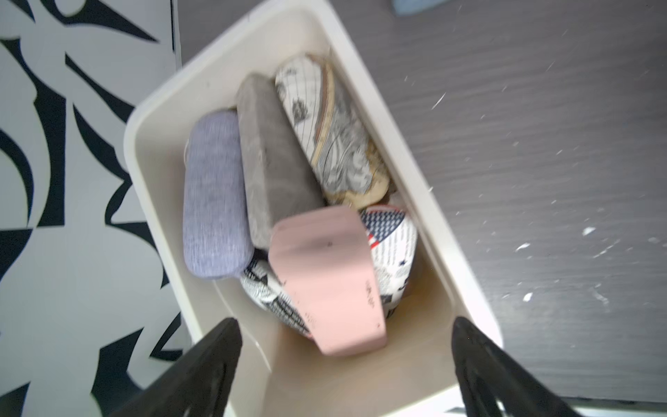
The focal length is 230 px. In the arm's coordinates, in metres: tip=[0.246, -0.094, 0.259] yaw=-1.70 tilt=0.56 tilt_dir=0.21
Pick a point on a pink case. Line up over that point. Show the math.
Pink case: pixel (320, 259)
Where the gripper would land: (360, 283)
Offset right in the picture ~ -0.025 m
Offset up in the picture ~ 0.016 m
Picture right, in the arm's axes = (cos(yaw), sin(yaw)) = (cos(-1.70), sin(-1.70)) = (-0.129, -0.992)
Picture up, in the arm's axes = (-sin(yaw), cos(yaw)) = (0.992, -0.129)
Move = offset right * picture right + offset up * picture up = -0.025 * (-0.129, -0.992) + 0.016 * (0.992, -0.129) = (0.019, 0.023) m
New position = tip + move = (0.246, -0.094) + (0.019, 0.023) = (0.265, -0.071) m
Distance to move = sqrt(0.019**2 + 0.023**2) = 0.030 m
Already lined up (within 0.02 m)? 0.030 >= 0.02, so no
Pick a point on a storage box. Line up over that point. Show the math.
Storage box: pixel (274, 37)
Where the gripper would land: (360, 283)
Offset right in the picture ~ -0.074 m
Offset up in the picture ~ 0.188 m
Picture right, in the arm's axes = (cos(yaw), sin(yaw)) = (cos(-1.70), sin(-1.70)) = (-0.129, -0.992)
Picture up, in the arm's axes = (-sin(yaw), cos(yaw)) = (0.992, -0.129)
Move = offset right * picture right + offset up * picture up = -0.074 * (-0.129, -0.992) + 0.188 * (0.992, -0.129) = (0.196, 0.049) m
New position = tip + move = (0.246, -0.094) + (0.196, 0.049) = (0.442, -0.045) m
Distance to move = sqrt(0.196**2 + 0.049**2) = 0.202 m
Already lined up (within 0.02 m)? 0.202 >= 0.02, so no
